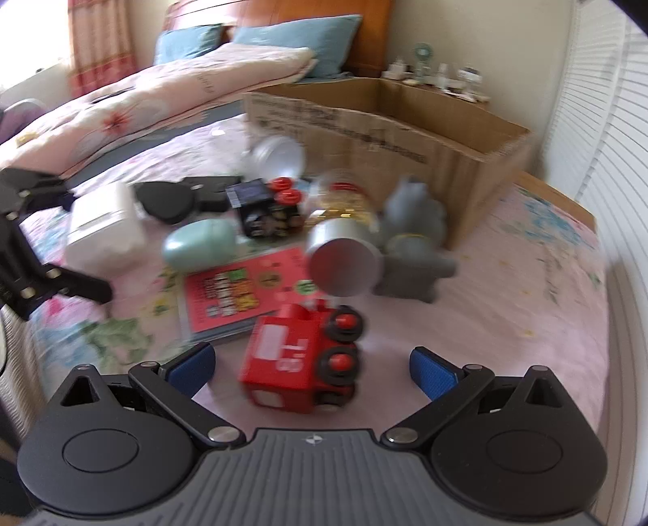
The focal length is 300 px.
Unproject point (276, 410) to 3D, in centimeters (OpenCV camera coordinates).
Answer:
(-1.8, 6.3, 13.2)

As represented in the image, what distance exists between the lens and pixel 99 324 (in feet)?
0.523

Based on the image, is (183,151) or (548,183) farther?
(548,183)

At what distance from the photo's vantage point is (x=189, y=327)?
0.538 feet

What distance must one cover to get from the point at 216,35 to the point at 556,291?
6.549 feet

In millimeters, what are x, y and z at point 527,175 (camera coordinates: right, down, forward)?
(307, -148, 338)

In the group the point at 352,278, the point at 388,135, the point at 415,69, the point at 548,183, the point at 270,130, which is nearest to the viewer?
the point at 352,278

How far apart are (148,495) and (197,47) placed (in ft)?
6.795

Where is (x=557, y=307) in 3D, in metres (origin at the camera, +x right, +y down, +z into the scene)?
(0.183, 0.022, 0.172)

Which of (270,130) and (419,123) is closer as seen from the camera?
(270,130)

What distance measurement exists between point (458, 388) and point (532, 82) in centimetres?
156.9

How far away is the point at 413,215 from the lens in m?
0.170

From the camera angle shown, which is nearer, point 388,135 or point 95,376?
point 95,376

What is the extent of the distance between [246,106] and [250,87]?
76.6cm

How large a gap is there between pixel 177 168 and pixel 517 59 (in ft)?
4.902

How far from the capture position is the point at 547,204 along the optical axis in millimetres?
285

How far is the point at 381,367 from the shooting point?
0.491 feet

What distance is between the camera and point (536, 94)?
36.07 inches

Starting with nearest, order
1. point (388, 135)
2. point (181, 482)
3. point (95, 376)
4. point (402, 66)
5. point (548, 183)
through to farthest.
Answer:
point (181, 482) < point (95, 376) < point (388, 135) < point (548, 183) < point (402, 66)

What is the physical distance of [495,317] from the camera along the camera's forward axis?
0.170 m

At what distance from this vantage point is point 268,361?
0.123m

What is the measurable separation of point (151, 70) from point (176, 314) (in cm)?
118.2

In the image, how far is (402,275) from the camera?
0.164 m
